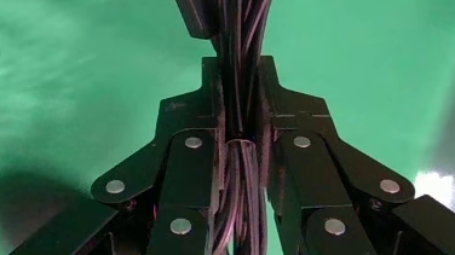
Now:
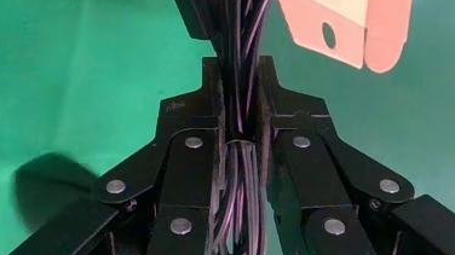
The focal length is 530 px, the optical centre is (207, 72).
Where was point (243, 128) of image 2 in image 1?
moved
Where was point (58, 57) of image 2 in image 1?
out of view
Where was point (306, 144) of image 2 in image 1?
on the gripper
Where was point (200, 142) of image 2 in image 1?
on the gripper
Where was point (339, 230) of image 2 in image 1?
on the gripper
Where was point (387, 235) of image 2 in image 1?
on the gripper
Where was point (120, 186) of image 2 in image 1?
on the gripper
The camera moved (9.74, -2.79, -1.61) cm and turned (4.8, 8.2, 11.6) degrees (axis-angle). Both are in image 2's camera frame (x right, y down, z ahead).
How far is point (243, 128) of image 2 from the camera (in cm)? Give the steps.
Same point in image 1: it moved, so can't triangulate
Depth ≈ 14.3 cm
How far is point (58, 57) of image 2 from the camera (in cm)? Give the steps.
Same point in image 1: out of view, so can't triangulate
Depth ≈ 36.1 cm
